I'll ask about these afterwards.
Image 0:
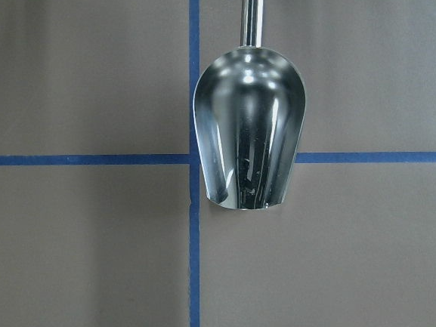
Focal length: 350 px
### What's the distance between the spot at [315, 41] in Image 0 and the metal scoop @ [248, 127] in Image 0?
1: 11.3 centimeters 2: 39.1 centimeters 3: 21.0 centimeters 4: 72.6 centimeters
1

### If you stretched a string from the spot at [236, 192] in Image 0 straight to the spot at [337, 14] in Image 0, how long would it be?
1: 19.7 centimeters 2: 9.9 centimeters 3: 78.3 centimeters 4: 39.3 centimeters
1

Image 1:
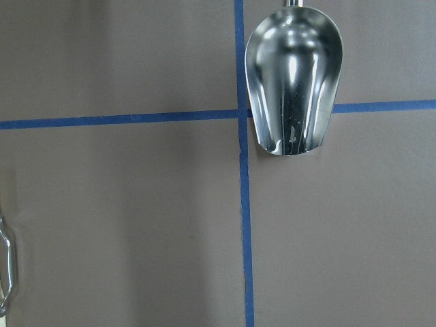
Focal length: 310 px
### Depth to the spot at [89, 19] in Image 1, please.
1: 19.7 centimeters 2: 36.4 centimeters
2

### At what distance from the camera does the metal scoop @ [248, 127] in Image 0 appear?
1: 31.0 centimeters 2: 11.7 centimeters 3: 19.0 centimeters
1

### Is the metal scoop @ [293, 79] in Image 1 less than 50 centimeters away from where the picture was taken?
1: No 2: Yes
2

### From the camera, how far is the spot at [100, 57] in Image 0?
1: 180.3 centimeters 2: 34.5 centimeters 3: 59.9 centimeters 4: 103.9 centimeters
2

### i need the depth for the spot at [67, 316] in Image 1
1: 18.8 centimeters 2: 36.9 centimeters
2

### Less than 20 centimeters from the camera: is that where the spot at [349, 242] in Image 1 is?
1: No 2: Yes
1

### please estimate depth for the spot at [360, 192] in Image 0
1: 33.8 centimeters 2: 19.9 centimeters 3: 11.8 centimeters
1

